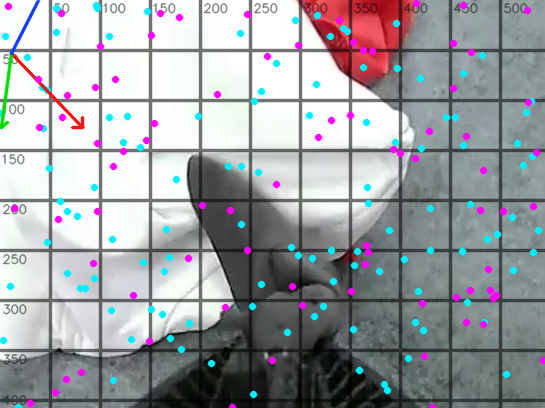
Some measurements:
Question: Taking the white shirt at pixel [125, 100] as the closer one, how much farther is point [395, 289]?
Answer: 0.048 m

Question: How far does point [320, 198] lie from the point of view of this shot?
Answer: 0.259 m

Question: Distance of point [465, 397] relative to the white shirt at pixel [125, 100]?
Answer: 0.212 m

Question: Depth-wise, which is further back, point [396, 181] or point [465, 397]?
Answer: point [465, 397]

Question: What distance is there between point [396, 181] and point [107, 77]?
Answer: 0.127 m

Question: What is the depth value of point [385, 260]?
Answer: 0.319 m

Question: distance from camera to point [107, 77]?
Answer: 0.271 m

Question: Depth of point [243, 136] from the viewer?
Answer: 0.258 m

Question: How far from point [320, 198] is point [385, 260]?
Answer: 0.077 m

